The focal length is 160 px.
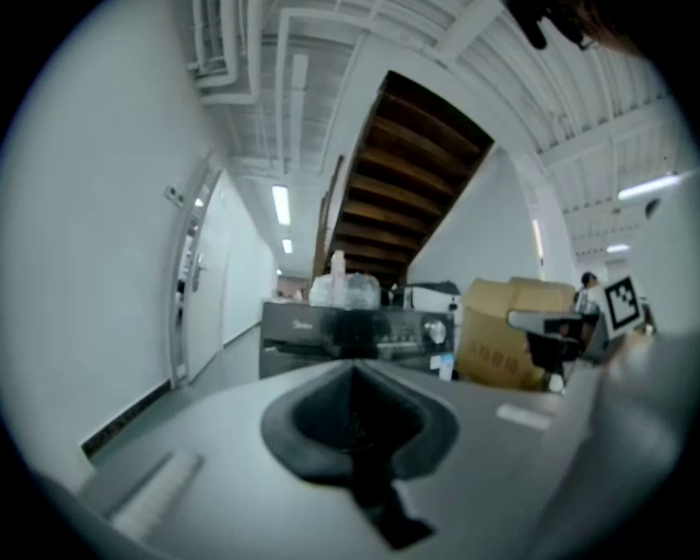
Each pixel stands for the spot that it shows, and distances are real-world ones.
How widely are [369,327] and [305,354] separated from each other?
0.171 meters

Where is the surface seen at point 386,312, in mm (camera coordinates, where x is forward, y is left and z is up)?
(425, -94, -84)

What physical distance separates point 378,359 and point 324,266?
1.861m

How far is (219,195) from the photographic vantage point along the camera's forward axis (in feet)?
4.107

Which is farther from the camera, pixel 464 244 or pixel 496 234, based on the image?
pixel 464 244

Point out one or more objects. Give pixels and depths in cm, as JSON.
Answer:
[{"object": "washing machine", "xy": [351, 329], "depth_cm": 39.9}]

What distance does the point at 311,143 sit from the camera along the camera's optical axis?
4.967ft

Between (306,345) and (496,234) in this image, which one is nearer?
(306,345)

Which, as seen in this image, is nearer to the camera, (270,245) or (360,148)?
(360,148)

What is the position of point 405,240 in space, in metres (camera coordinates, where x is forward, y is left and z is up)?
(2.037, -0.701, 0.524)

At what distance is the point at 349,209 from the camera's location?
1588 mm

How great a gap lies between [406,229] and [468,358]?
159.0cm

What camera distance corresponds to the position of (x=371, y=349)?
1.311 feet

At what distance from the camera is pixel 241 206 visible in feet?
6.276

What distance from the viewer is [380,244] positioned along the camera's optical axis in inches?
84.23

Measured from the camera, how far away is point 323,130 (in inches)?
52.87

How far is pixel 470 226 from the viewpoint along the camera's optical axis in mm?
1492

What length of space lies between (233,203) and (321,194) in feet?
3.965
